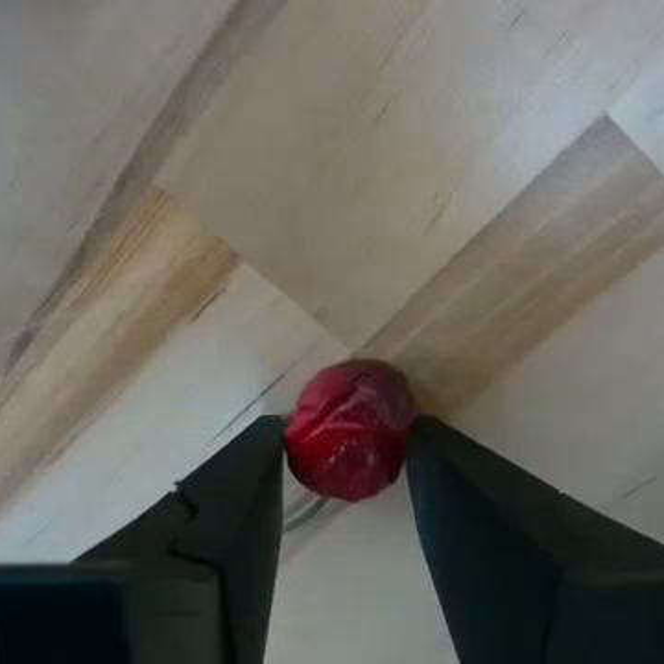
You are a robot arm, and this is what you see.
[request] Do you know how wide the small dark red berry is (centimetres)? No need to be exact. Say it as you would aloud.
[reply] Two centimetres
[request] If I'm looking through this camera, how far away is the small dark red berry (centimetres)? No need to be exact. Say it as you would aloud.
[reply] Nine centimetres
